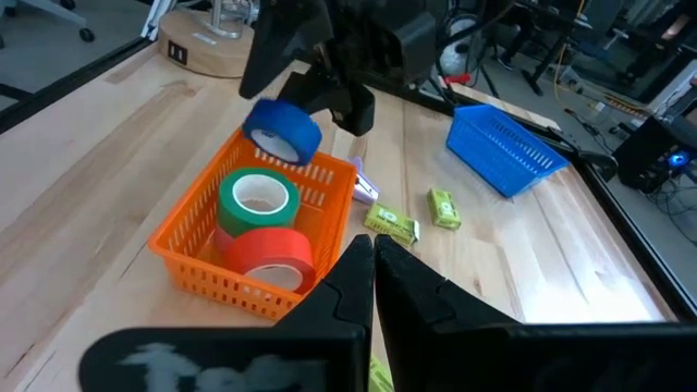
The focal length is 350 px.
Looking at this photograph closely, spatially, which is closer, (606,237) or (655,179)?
(606,237)

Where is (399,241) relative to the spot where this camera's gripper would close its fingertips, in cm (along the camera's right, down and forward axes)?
(4.1, 2.8, 24.4)

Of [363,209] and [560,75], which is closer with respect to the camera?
[363,209]

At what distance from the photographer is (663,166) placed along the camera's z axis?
2.755 meters

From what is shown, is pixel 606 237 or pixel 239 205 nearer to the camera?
pixel 239 205

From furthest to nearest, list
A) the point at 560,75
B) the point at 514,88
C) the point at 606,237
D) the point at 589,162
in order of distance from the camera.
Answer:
the point at 560,75 → the point at 514,88 → the point at 589,162 → the point at 606,237

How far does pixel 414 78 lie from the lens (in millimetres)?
278

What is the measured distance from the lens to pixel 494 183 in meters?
0.490

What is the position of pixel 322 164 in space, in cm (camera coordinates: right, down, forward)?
(-2.2, -2.7, 32.5)

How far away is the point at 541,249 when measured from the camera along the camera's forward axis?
1.401 feet

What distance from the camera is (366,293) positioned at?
70mm

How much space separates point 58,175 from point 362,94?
25.8cm

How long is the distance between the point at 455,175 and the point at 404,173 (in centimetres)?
8.4

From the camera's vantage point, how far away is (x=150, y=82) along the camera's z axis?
411 millimetres

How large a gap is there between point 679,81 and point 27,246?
17.030ft

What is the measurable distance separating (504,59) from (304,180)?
14.966ft

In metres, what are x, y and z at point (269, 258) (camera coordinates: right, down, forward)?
(-0.048, 0.040, 0.220)

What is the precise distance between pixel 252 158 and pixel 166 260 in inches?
5.27

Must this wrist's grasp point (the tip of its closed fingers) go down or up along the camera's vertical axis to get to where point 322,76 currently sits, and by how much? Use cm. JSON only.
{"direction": "up", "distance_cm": 11.8}

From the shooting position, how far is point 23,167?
276 mm

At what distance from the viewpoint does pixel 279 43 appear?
0.780ft

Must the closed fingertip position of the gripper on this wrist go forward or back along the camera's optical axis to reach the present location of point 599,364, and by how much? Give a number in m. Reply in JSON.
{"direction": "back", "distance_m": 0.073}

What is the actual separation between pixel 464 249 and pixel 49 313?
0.350 m

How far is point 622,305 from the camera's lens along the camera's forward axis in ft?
1.322

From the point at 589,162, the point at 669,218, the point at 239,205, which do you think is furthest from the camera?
the point at 669,218

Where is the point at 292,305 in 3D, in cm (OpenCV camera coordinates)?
(-3.4, 6.8, 21.6)

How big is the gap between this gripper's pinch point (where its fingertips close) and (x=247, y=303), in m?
0.159
